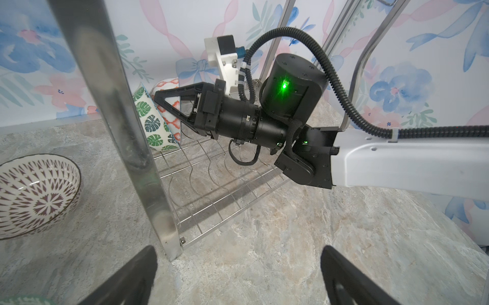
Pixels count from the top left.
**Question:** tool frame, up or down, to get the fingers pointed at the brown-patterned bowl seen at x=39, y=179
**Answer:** down

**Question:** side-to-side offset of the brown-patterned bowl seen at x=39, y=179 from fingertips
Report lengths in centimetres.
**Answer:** left 30.9

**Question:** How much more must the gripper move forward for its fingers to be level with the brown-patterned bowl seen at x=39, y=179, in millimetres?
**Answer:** 165

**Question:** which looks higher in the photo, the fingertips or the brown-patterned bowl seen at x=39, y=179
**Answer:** the brown-patterned bowl seen at x=39, y=179

